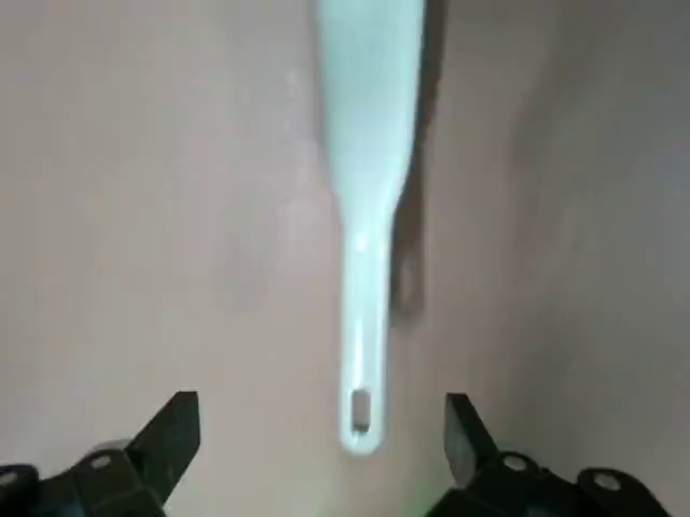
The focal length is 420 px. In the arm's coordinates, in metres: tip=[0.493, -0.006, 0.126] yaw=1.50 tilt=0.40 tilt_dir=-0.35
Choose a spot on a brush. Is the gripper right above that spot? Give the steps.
Brush: at (367, 204)
Going straight down, the gripper lands at: (347, 302)
Offset right in the image ≈ 0.009 m
Offset up in the image ≈ 0.049 m
Image right, in the arm's axes = (cos(yaw), sin(yaw)) = (cos(1.50), sin(1.50)) = (0.071, 0.997)
Image up, in the arm's axes = (-sin(yaw), cos(yaw)) = (-0.997, 0.071)
Move = offset right * image right + offset up * image up = 0.009 * (0.071, 0.997) + 0.049 * (-0.997, 0.071) = (-0.048, 0.012) m
Goal = tip + move = (0.493, -0.006) + (-0.048, 0.012) = (0.445, 0.006) m
Length of the move = sqrt((-0.048)^2 + 0.012^2) = 0.049 m
Lined up (within 0.02 m)? 0.049 >= 0.02, so no
